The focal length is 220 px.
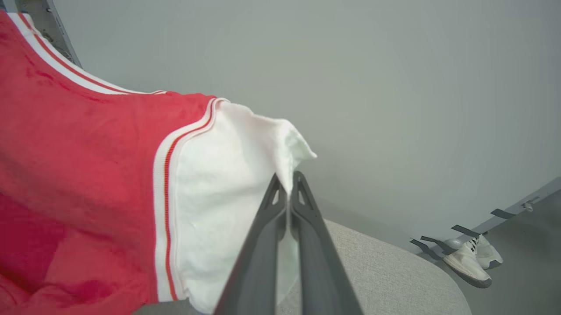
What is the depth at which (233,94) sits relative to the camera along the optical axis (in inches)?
19.16

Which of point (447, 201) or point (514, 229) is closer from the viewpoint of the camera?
point (447, 201)

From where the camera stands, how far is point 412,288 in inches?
13.13

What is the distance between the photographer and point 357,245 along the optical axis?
14.51 inches

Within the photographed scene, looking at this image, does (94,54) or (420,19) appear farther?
(94,54)

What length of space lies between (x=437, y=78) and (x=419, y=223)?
0.404m

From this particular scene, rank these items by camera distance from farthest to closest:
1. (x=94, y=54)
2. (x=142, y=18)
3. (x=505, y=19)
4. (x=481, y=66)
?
(x=94, y=54)
(x=142, y=18)
(x=481, y=66)
(x=505, y=19)

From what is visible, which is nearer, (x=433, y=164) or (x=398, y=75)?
(x=398, y=75)

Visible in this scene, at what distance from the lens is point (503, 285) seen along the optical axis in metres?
0.823

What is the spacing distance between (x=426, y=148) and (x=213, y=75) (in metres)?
0.468

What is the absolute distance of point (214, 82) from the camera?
0.482 metres

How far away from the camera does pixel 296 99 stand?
17.36 inches

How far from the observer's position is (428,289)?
1.116 ft

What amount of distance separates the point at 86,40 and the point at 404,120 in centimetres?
78.1

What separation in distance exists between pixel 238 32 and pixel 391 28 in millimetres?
254

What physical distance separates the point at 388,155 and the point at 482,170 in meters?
0.173

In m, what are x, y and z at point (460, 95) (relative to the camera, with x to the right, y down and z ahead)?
(0.287, -0.097, 0.332)

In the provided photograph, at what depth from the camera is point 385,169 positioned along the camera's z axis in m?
0.484

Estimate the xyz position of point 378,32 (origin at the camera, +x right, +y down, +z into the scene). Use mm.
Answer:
(147, -185, 313)

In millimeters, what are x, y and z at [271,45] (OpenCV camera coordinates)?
(-15, -201, 385)

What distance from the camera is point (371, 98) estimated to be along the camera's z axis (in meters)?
0.387

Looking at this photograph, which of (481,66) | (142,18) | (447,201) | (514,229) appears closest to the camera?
(481,66)

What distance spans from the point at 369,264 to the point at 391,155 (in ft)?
0.754
